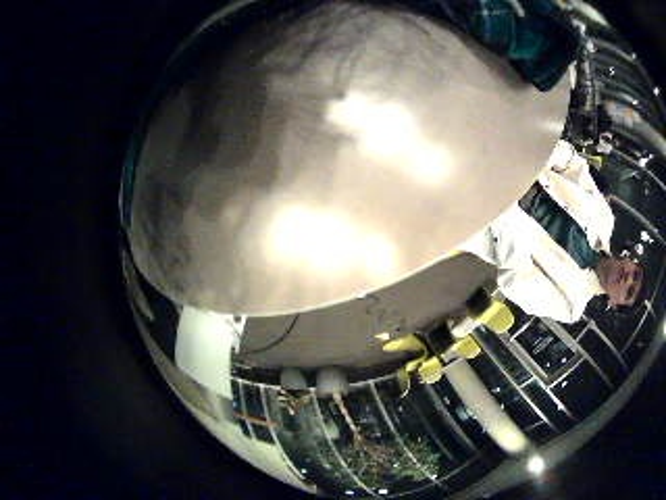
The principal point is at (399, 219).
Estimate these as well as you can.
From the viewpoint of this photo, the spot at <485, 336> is 8.5ft away.
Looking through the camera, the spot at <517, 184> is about 0.4ft away.
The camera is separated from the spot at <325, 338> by 4.3ft.
